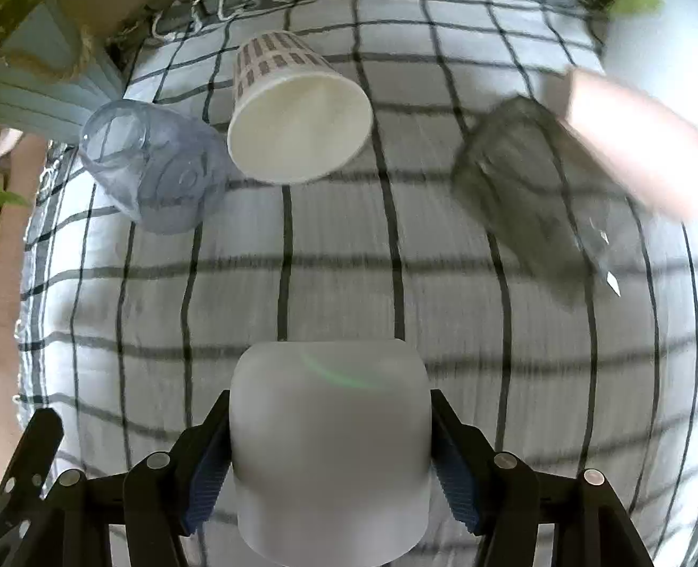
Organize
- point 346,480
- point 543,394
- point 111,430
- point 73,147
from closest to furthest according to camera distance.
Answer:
point 346,480 < point 543,394 < point 111,430 < point 73,147

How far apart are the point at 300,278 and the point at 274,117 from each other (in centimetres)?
8.5

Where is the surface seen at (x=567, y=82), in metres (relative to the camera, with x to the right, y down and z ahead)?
(0.174, -0.163, 0.180)

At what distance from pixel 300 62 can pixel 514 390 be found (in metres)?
0.197

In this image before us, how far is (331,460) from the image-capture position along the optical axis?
0.076m

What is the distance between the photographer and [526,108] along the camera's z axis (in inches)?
4.92

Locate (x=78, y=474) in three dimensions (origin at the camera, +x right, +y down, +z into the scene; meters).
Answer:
(-0.073, 0.050, 0.054)

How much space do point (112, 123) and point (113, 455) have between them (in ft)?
0.766

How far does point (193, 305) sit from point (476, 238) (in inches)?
6.55

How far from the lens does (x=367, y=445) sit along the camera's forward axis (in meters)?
0.078

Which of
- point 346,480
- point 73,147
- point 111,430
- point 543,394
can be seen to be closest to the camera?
point 346,480

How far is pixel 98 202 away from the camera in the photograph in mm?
212

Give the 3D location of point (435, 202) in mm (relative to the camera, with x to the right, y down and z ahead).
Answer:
(48, -46, 174)

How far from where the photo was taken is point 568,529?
0.050m

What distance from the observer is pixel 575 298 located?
0.154 metres

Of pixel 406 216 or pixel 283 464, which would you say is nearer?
pixel 283 464

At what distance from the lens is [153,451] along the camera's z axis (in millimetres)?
166

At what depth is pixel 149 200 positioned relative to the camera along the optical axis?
0.144 meters

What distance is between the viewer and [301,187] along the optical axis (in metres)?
0.186

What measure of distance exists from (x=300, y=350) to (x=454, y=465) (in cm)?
5.4

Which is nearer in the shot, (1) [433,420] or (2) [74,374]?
(1) [433,420]

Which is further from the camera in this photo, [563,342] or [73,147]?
[73,147]

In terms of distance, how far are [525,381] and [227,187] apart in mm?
207
